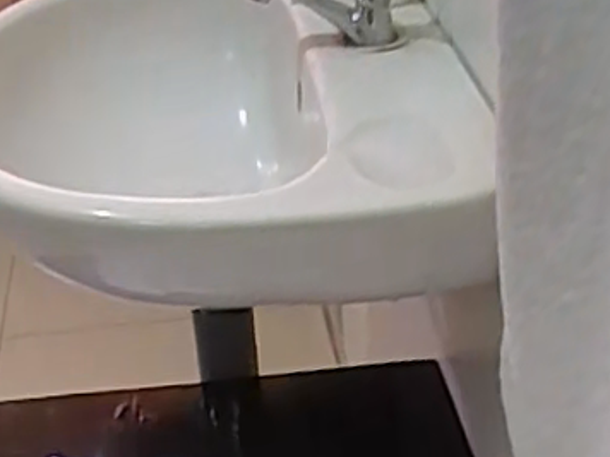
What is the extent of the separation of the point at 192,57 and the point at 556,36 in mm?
492

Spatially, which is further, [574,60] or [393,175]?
[393,175]

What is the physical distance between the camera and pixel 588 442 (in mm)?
494

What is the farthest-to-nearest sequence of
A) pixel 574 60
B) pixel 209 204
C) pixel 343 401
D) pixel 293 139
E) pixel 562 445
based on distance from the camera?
pixel 343 401 → pixel 293 139 → pixel 209 204 → pixel 562 445 → pixel 574 60

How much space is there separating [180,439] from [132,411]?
0.05 m

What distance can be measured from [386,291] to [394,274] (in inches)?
0.91

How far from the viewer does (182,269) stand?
66.8 cm

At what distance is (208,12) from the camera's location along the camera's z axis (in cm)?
90.3

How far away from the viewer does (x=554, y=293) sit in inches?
19.53

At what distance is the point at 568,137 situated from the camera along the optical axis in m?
0.46

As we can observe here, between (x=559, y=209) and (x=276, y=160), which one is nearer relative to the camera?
(x=559, y=209)

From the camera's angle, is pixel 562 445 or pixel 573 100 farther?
pixel 562 445

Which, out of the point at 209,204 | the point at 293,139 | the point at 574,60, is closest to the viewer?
the point at 574,60

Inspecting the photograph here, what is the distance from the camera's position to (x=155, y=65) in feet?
2.91

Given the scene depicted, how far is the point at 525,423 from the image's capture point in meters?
0.55

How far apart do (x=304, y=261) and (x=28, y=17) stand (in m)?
0.38

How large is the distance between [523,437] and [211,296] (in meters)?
0.24

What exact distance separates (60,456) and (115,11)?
1.291 feet

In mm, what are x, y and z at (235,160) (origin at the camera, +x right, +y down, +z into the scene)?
(-62, -61, 919)

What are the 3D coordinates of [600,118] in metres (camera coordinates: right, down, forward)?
(0.123, -0.046, 0.447)

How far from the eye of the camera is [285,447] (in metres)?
1.06

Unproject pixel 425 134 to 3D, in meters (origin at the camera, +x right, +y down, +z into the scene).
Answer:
(0.080, -0.063, 0.703)

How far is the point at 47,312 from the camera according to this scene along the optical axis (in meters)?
1.78
